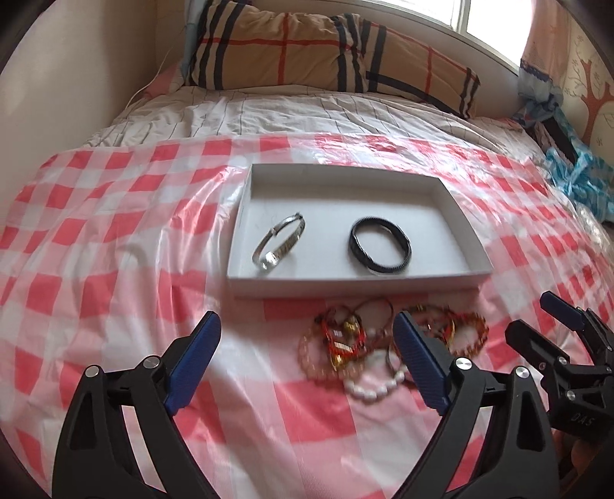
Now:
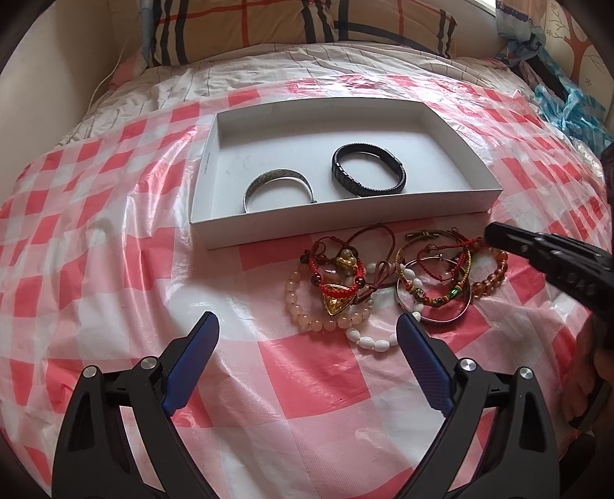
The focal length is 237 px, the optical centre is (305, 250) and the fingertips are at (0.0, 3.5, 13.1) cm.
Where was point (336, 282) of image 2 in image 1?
[341, 341]
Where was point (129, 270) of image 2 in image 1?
[160, 302]
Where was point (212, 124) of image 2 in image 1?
[246, 174]
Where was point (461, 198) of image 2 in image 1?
[454, 280]
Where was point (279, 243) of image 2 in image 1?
[298, 303]
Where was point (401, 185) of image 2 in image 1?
[406, 264]
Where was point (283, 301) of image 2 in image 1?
[297, 352]
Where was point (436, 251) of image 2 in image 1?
[425, 324]
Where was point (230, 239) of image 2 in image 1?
[257, 294]
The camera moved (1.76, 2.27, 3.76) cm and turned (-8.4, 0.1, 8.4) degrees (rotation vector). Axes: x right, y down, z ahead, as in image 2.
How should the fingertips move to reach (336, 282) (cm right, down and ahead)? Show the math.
Same point in image 1: (341, 341)
Lens distortion: too large to triangulate
Depth ≈ 15.4 cm
Right of the camera = (x − centre x) × depth ÷ focal length = (336 − 305) × 15.4 ÷ 237 = 2.0 cm
Down from the camera = (y − centre y) × depth ÷ focal length = (282 − 250) × 15.4 ÷ 237 = 2.1 cm
Offset = (right, down, depth) − fingertips = (2.0, 2.1, 15.4) − (0.0, 3.5, 13.1) = (2.0, -1.4, 2.3) cm
Between the fingers? no
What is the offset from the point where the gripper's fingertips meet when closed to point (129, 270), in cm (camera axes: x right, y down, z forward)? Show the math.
Same point in image 1: (160, 302)
Lens distortion: too large to triangulate
Depth ≈ 15.8 cm
Right of the camera ≈ -14.8 cm
Down from the camera ≈ 1.7 cm
Offset = (right, down, depth) − fingertips = (-14.8, 1.7, 15.8) − (0.0, 3.5, 13.1) = (-14.8, -1.8, 2.7) cm
Between the fingers? no
